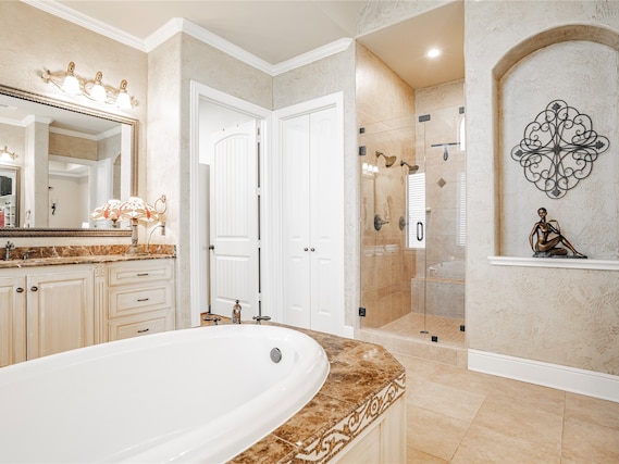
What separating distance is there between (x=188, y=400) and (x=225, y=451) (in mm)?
886

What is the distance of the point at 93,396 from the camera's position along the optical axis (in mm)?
1367

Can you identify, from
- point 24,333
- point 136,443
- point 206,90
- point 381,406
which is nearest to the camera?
point 381,406

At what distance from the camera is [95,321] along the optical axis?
2.51 metres

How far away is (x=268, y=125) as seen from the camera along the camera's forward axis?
3.81 metres

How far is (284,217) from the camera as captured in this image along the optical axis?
380 centimetres

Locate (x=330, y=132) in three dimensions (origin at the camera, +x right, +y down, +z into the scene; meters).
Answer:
(0.20, -0.99, 3.49)

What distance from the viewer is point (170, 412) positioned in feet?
4.99

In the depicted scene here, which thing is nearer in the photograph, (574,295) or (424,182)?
(574,295)

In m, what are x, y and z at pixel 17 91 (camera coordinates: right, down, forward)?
(-2.13, -1.03, 2.61)

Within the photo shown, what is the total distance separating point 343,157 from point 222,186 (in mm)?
1652

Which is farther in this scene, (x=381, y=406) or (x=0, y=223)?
(x=0, y=223)

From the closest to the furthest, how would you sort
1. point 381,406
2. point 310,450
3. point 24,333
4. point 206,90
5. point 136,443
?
point 310,450
point 381,406
point 136,443
point 24,333
point 206,90

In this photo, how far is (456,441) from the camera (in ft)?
5.75

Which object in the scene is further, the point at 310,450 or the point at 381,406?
the point at 381,406

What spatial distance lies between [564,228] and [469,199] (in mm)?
689

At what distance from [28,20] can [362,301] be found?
3.47 m

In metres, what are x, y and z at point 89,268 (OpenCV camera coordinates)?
(-1.54, 0.26, 2.50)

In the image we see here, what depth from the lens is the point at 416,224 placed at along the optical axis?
326 centimetres

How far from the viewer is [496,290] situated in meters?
2.56

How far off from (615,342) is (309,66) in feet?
11.0

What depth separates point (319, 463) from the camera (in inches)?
34.5

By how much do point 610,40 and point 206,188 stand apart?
13.5 ft
